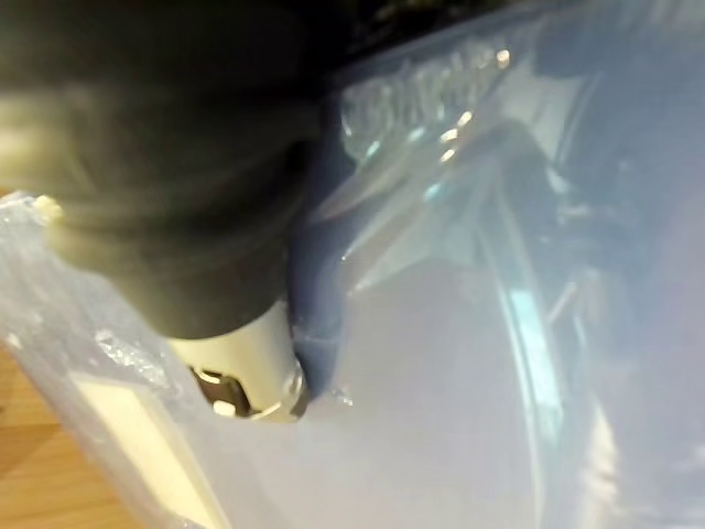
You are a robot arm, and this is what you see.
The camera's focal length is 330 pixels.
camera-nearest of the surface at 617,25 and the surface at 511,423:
the surface at 617,25
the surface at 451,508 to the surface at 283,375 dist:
59 mm
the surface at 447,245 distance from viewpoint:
63 mm
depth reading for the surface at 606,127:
49 mm
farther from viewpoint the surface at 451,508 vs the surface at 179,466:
the surface at 179,466
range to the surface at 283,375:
80 mm
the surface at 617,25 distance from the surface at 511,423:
70 mm
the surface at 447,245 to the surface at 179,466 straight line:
158 mm
